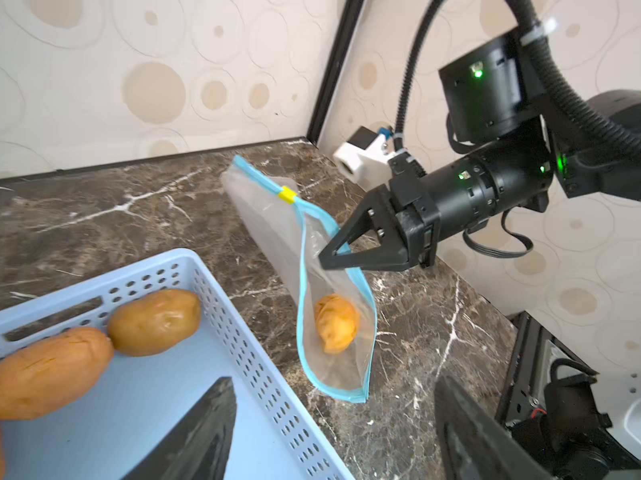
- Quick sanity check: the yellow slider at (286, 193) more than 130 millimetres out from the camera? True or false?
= True
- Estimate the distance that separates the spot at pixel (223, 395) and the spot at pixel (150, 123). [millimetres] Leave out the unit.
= 587
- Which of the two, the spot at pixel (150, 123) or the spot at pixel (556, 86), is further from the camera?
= spot at pixel (150, 123)
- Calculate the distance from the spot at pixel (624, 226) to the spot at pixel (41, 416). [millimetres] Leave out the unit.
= 832
